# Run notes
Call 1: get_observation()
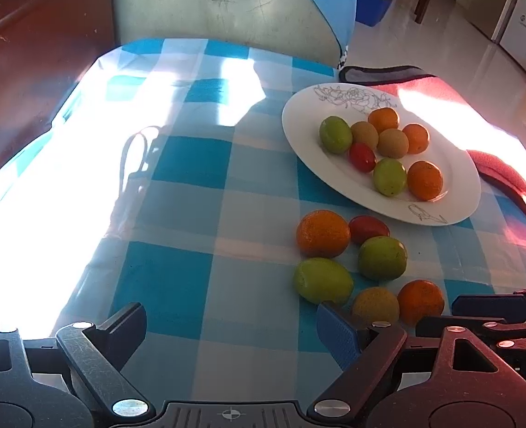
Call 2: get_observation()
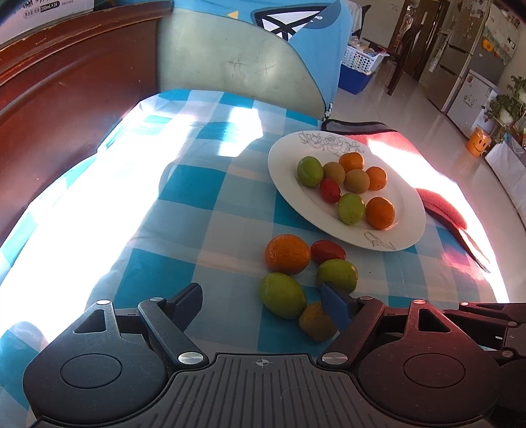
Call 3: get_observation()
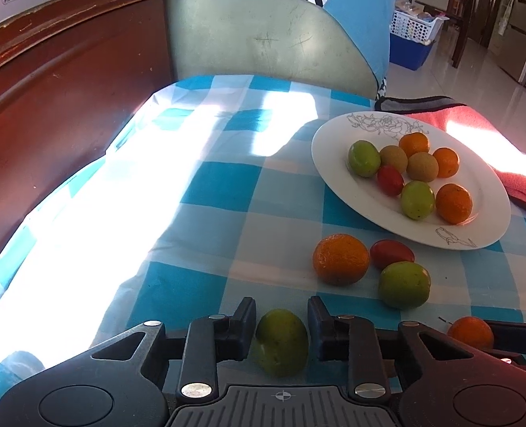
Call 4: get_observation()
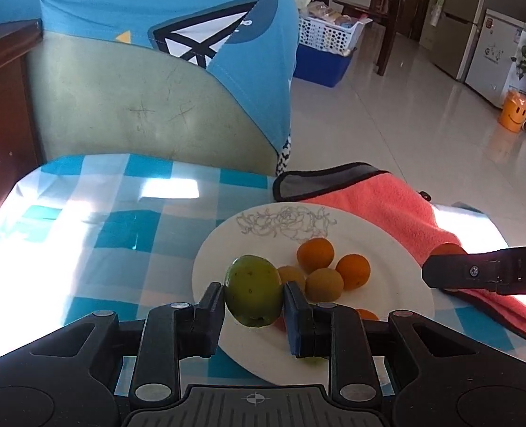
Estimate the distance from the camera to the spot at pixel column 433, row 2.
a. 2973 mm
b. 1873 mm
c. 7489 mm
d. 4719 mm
a.
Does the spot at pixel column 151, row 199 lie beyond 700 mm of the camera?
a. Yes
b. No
b.
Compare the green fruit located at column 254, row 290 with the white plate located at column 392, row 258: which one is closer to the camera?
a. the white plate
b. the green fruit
b.
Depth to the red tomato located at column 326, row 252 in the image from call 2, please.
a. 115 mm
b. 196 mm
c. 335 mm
b.
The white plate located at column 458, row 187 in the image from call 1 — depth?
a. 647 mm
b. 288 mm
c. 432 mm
b.
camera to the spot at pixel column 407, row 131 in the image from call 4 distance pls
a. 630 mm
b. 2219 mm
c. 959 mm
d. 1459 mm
d.
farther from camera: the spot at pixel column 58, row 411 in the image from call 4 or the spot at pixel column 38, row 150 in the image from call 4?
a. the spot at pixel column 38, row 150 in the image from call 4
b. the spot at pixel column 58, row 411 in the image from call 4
a.
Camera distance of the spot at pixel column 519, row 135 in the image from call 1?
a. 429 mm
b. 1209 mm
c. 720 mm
b.
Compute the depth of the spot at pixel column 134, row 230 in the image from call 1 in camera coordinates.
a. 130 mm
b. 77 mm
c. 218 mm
c.
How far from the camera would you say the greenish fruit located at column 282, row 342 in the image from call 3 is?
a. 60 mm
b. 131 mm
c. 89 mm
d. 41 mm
b.
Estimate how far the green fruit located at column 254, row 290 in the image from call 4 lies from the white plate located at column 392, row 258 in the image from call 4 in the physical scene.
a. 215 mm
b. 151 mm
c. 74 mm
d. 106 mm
a.
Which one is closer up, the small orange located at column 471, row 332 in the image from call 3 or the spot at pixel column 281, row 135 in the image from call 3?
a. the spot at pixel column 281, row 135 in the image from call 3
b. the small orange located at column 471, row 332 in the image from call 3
b.
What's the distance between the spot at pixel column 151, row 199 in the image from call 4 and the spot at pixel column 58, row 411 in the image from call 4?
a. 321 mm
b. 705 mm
a.
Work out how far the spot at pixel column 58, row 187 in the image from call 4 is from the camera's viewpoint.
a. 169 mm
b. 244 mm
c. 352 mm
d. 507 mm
c.
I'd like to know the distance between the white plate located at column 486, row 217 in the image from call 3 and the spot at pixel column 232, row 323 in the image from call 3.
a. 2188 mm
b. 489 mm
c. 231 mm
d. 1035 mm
c.
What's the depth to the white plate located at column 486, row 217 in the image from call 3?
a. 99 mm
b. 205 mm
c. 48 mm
b.
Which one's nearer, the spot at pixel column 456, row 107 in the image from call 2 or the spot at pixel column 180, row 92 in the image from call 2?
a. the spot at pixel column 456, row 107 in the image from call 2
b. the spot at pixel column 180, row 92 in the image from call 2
b.
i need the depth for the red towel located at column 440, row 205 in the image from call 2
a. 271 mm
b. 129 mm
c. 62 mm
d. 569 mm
a.
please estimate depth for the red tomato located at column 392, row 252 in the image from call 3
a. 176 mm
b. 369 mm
a.
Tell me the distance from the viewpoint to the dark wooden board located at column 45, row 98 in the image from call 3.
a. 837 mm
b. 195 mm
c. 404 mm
b.
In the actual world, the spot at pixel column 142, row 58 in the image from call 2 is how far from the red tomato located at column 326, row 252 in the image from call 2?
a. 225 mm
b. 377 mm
b.
